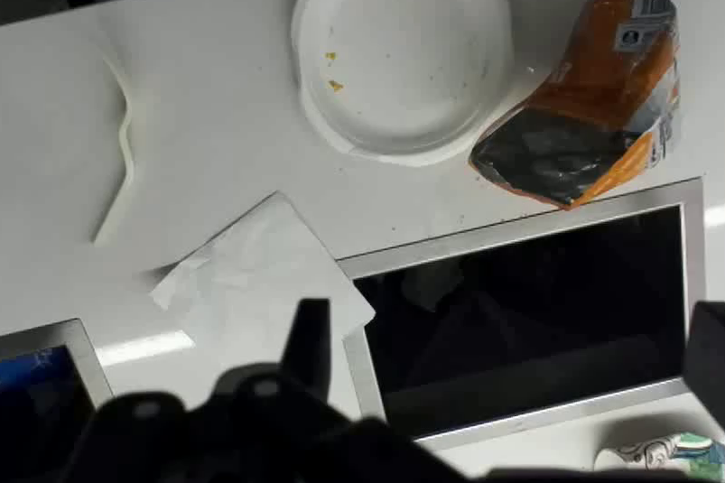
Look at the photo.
Horizontal move in the image needed to bring the white plate at (413, 47) to the floral paper cup: right.
The orange packet is the target; the vertical direction the floral paper cup needs to travel in the image is up.
the floral paper cup is the destination; in depth from the camera, the orange packet goes farther
